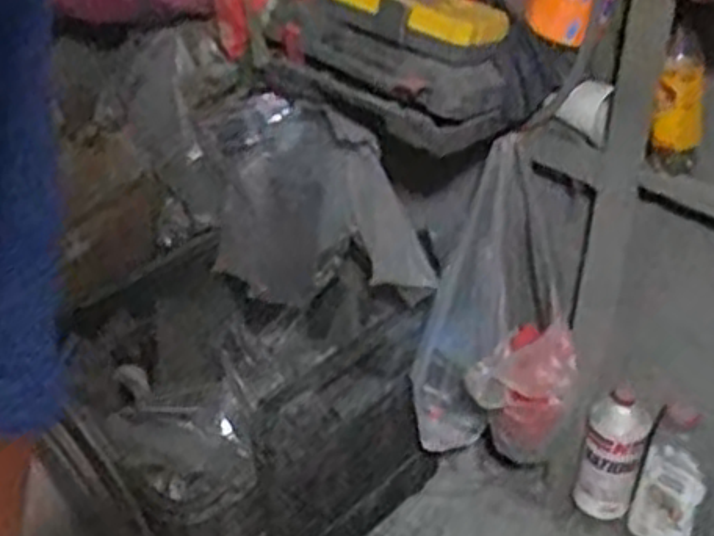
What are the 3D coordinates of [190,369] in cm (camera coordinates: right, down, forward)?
(-23.3, 14.1, 142.2)

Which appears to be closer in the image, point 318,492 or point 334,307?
point 318,492

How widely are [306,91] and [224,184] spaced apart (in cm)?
21.0

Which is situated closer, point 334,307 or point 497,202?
point 497,202

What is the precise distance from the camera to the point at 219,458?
4.432ft

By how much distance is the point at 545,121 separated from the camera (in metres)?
1.22

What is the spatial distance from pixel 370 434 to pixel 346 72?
19.89 inches

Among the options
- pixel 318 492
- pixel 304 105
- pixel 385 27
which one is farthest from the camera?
pixel 318 492

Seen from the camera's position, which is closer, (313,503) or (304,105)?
(304,105)

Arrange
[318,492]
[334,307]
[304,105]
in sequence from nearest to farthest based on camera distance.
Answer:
[304,105] → [318,492] → [334,307]

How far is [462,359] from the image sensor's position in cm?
125.5

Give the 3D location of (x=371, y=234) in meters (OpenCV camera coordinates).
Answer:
(0.020, -0.044, 1.331)

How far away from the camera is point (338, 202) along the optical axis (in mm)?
1306

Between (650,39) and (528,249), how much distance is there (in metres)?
0.33

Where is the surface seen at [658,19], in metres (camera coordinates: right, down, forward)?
(0.302, -0.249, 1.017)

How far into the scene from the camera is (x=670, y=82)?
1059 millimetres

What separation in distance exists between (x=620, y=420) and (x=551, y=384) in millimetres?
185

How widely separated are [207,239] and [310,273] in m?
0.16

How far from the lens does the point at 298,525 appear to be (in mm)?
1375

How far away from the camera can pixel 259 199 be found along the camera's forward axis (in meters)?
1.32

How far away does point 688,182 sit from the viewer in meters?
1.14

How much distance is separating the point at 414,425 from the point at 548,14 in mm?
561

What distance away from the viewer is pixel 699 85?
1.04m
